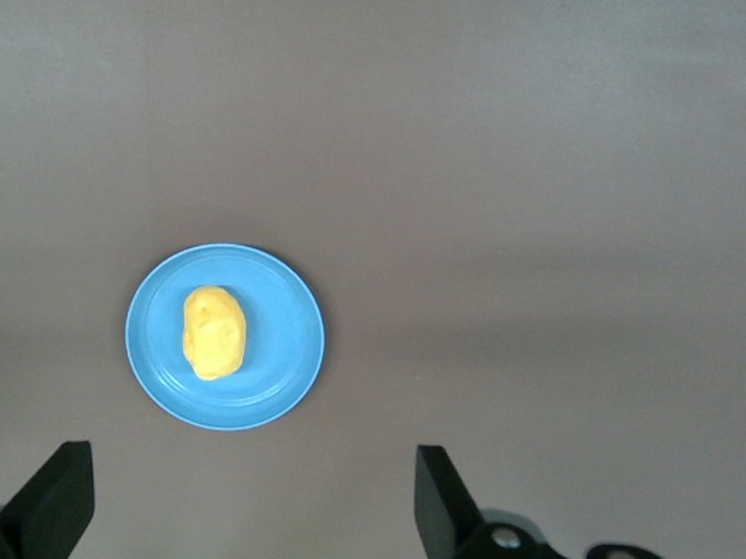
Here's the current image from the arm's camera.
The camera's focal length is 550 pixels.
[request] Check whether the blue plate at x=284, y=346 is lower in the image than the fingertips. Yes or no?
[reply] no
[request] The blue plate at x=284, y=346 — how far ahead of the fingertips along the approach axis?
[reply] approximately 38.9 cm
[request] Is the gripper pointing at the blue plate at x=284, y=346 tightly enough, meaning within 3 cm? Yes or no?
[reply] no
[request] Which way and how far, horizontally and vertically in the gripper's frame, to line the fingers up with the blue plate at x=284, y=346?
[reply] 0.3 cm right; 7.6 cm down
